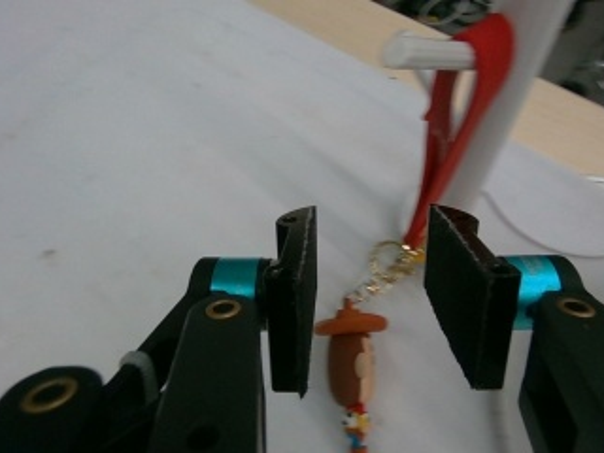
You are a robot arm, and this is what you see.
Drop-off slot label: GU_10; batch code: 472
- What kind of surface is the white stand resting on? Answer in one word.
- Table
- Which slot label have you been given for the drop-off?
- GU_10
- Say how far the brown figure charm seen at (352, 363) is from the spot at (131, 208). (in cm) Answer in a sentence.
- It's about 17.6 cm.
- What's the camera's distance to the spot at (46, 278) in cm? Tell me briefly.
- Depth: 26.2 cm.
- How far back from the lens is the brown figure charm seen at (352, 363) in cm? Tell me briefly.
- About 19.2 cm from the camera.
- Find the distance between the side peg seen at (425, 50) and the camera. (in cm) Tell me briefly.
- Roughly 9.6 cm.
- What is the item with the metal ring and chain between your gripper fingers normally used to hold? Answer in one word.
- Keys
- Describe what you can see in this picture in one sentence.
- Two black gripper fingers with teal bands are open around a keychain with a brown-hatted figure, which hangs by a red strap from a peg on a white stand.
